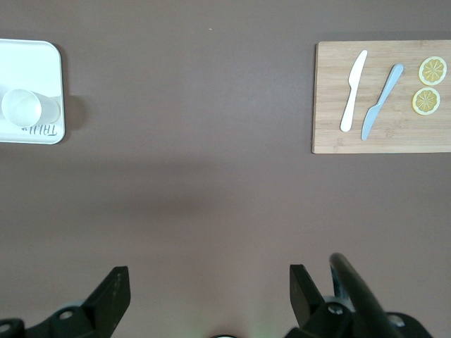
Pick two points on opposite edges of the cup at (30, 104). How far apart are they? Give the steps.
True span ≈ 7.2 cm
Edges: (30, 91), (30, 126)
Span in the image = 126 − 91 = 35 px
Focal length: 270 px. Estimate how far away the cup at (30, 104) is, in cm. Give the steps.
Depth = focal length × true span / span in the image = 270 × 7.2 / 35 = 55.5 cm
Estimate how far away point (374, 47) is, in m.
0.573
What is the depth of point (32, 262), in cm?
67.0
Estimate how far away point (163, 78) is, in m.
0.595
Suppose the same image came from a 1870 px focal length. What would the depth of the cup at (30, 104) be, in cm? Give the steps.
Depth = focal length × true span / span in the image = 1870 × 7.2 / 35 = 384.7 cm
